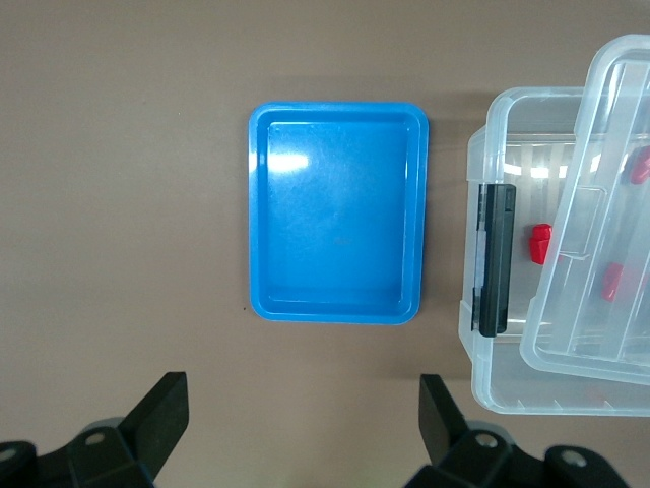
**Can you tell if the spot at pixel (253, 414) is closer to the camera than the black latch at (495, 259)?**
Nope

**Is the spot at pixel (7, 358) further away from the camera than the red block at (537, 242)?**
Yep

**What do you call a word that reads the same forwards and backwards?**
A palindrome

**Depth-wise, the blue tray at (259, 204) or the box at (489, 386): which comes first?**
box

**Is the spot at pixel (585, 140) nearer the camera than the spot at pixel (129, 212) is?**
Yep

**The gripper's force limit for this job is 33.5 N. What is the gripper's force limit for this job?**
33.5 N

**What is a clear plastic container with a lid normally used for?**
Storing things

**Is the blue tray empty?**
Yes, there is nothing in the blue tray.

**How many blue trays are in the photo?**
Just one

